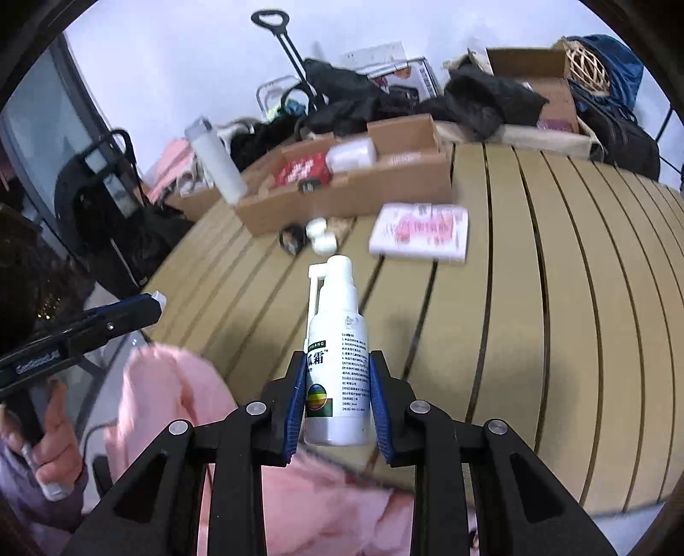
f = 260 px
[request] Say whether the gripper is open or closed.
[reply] The gripper is partly closed, with its jaws around a white bottle.
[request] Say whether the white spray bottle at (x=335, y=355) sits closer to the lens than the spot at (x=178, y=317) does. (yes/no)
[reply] Yes
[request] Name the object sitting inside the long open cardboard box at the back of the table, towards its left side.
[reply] It is a red package.
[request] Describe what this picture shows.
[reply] A gripper holds a white bottle with a nozzle in front of a wooden slatted table, with a cardboard box, a pink and white package and assorted bags and clutter behind it, and a hand holding another black device at the left.
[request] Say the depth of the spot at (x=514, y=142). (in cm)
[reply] Seen from the camera, the spot at (x=514, y=142) lies at a depth of 35.0 centimetres.
